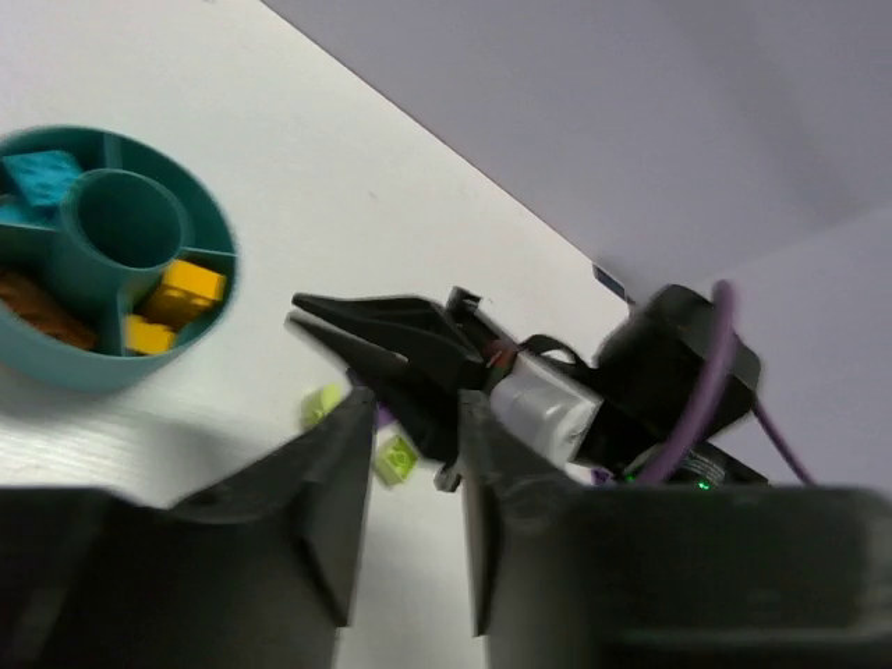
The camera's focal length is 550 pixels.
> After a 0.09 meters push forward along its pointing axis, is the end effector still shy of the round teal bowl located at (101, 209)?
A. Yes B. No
A
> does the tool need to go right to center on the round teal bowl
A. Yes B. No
B
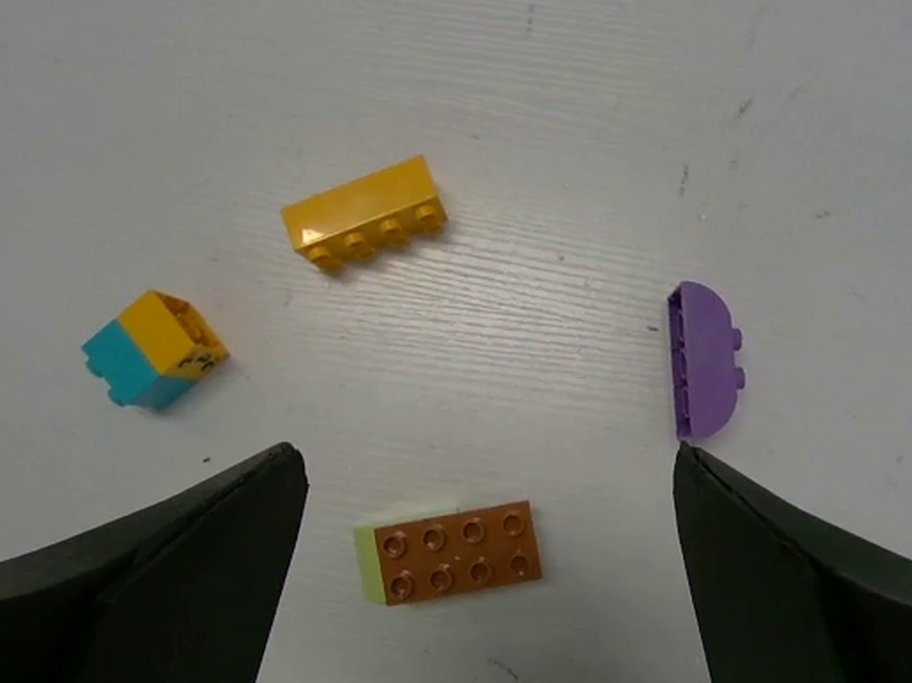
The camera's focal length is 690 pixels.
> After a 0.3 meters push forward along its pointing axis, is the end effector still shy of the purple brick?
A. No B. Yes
A
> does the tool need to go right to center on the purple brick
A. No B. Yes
B
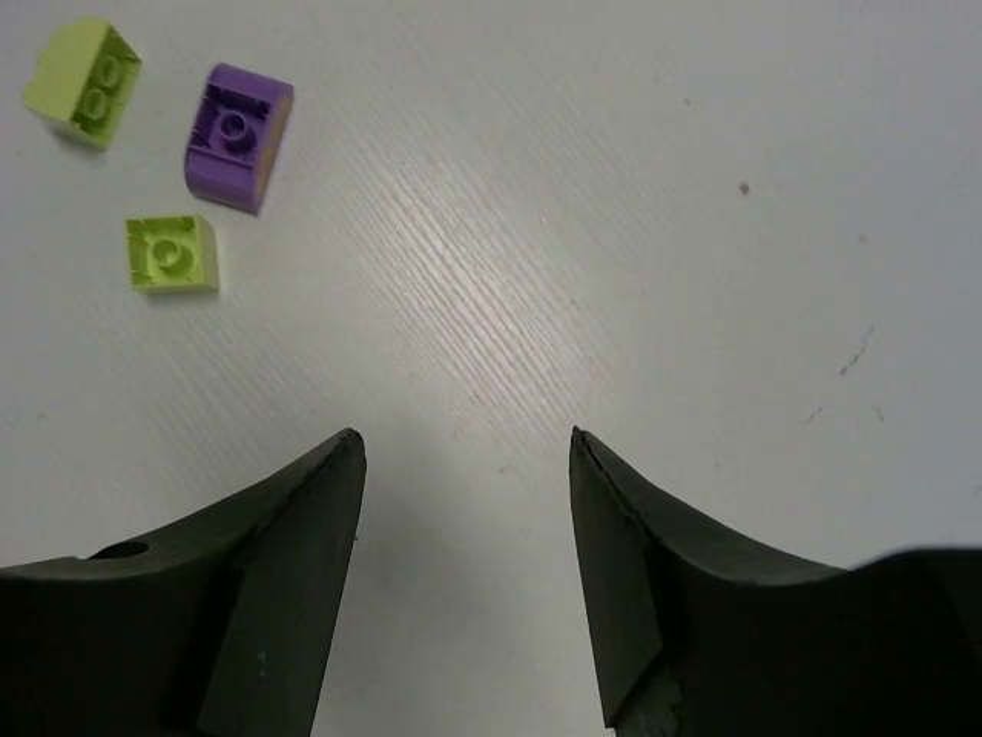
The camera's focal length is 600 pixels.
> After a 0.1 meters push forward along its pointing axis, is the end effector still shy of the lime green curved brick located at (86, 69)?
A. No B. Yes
B
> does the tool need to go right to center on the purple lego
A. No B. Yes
A
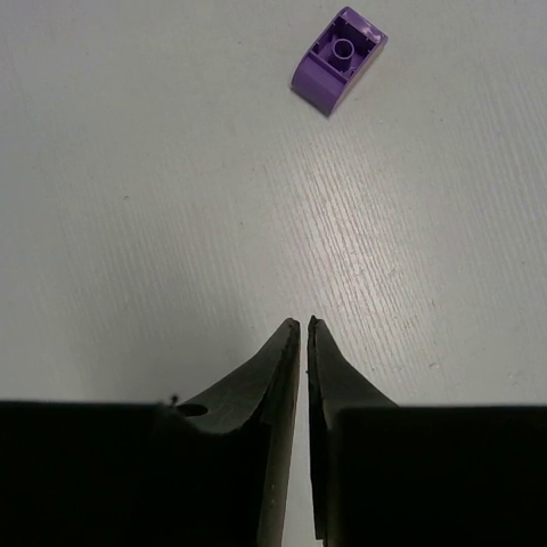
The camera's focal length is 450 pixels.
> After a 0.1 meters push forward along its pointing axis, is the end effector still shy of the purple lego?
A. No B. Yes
B
